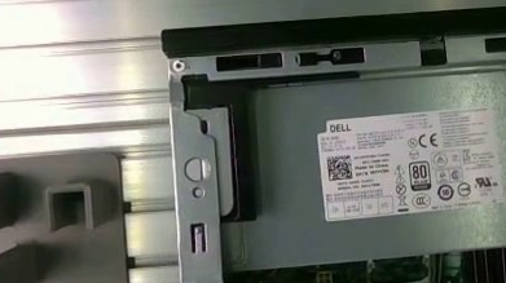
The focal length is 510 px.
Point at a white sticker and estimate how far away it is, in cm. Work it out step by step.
Pixel: (421, 162)
Opposite edges: (321, 171), (498, 155)
Apparent span = √((498 − 321)² + (171 − 155)²) = 178 px
Real span ≈ 7.7 cm
Depth = focal length × real span ÷ apparent span = 510 × 7.7 ÷ 178 = 22.1 cm
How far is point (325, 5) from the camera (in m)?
0.382
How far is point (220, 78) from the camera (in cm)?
20.8
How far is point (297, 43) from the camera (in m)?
0.208
